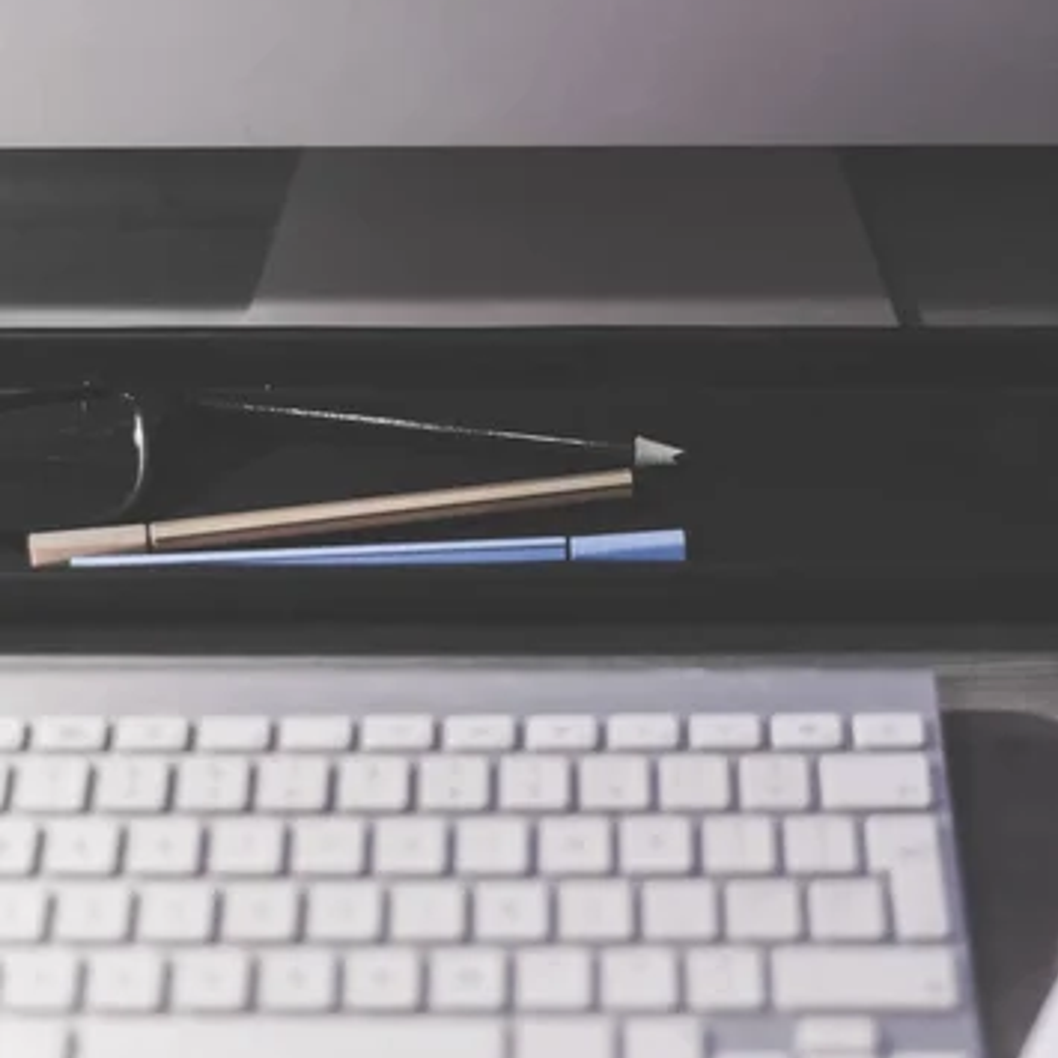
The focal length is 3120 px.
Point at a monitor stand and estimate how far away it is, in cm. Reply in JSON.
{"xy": [570, 239], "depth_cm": 92.4}
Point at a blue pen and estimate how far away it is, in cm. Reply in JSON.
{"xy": [424, 552], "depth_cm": 79.5}
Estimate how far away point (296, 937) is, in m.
0.711
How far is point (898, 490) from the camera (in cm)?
83.2
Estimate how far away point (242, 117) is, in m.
0.860
